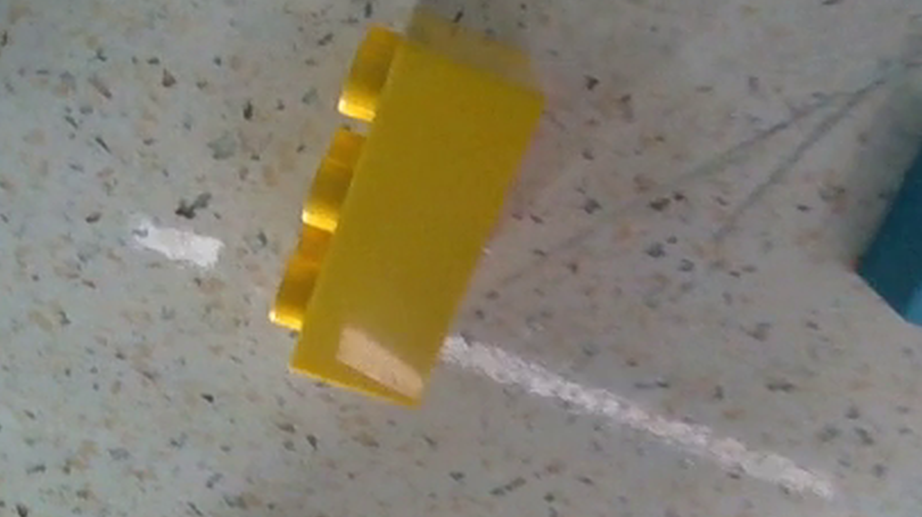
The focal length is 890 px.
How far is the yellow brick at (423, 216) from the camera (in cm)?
11.4
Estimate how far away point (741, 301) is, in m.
0.16
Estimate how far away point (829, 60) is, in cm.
13.9
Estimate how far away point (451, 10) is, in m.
0.13
